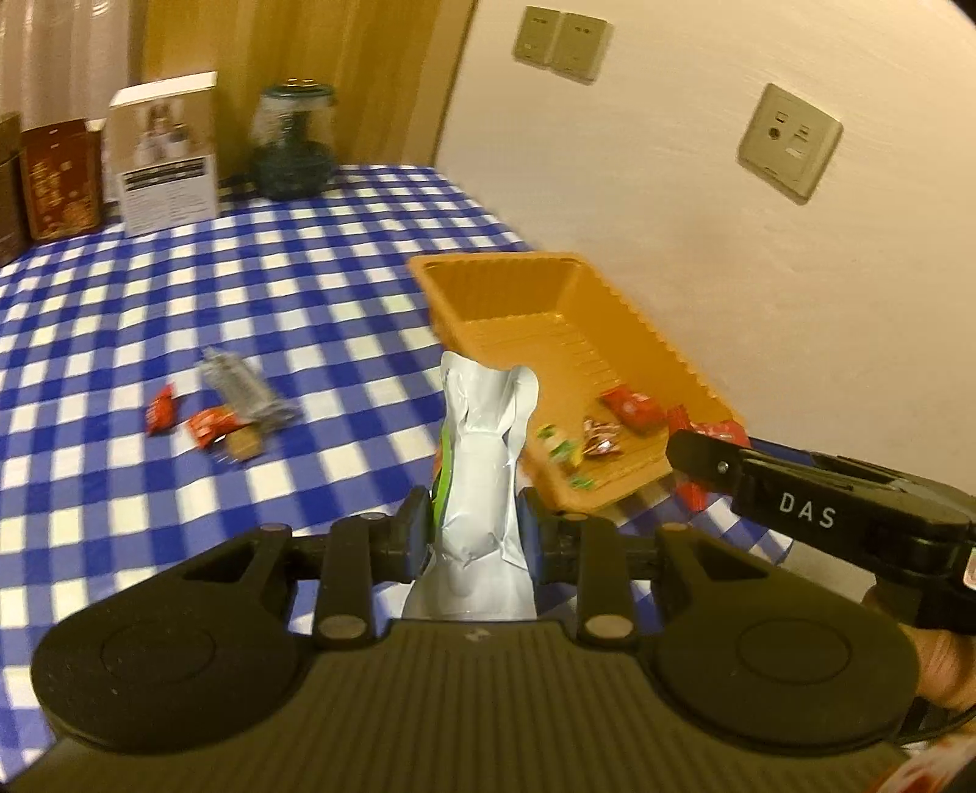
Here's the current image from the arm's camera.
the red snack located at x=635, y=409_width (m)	0.033
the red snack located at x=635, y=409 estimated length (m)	0.053
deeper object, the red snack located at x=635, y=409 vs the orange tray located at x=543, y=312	orange tray
